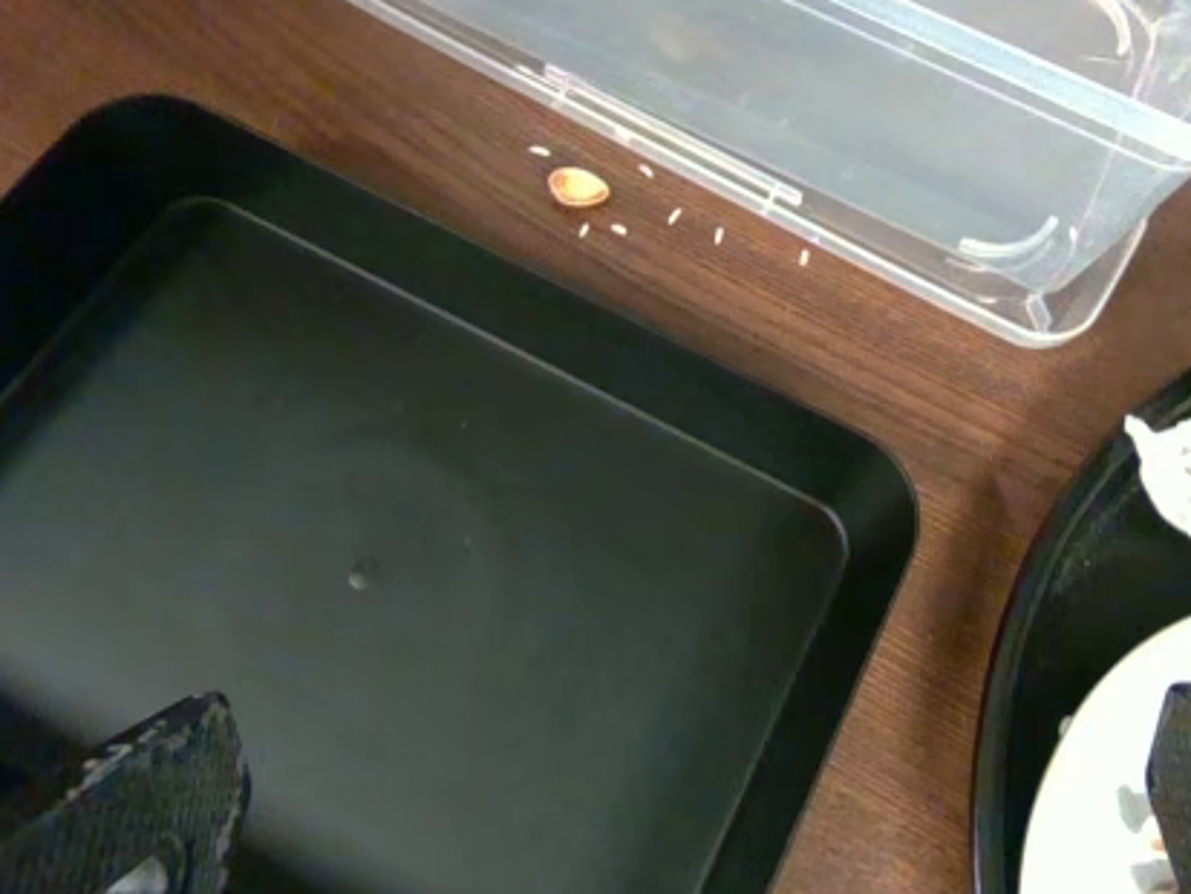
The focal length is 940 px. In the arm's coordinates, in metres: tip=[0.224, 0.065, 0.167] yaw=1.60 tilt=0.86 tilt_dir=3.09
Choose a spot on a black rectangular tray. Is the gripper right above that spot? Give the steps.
Black rectangular tray: at (232, 448)
Spot straight below the gripper: (642, 777)
Gap right in the picture ≈ -0.126 m
Gap up in the picture ≈ 0.090 m
Picture right, in the arm's axes = (cos(yaw), sin(yaw)) = (cos(1.60), sin(1.60)) = (-0.029, 1.000)
Picture up, in the arm's axes = (-sin(yaw), cos(yaw)) = (-1.000, -0.029)
Move = gap right · picture right + gap up · picture up = -0.126 · (-0.029, 1.000) + 0.090 · (-1.000, -0.029) = (-0.086, -0.129) m
Goal = tip + move = (0.224, 0.065) + (-0.086, -0.129) = (0.138, -0.064) m
Distance to move = √((-0.086)² + (-0.129)²) = 0.155 m
Lined up (within 0.02 m)? 0.155 ≥ 0.02, so no
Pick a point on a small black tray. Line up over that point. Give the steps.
Small black tray: at (1117, 575)
Spot straight below the gripper: (642, 777)
Gap right in the picture ≈ 0.146 m
Gap up in the picture ≈ 0.060 m
Picture right, in the arm's axes = (cos(yaw), sin(yaw)) = (cos(1.60), sin(1.60)) = (-0.029, 1.000)
Picture up, in the arm's axes = (-sin(yaw), cos(yaw)) = (-1.000, -0.029)
Move = gap right · picture right + gap up · picture up = 0.146 · (-0.029, 1.000) + 0.060 · (-1.000, -0.029) = (-0.064, 0.144) m
Goal = tip + move = (0.224, 0.065) + (-0.064, 0.144) = (0.160, 0.209) m
Distance to move = √((-0.064)² + 0.144²) = 0.158 m
Lined up already (within 0.02 m)? 0.158 ≥ 0.02, so no
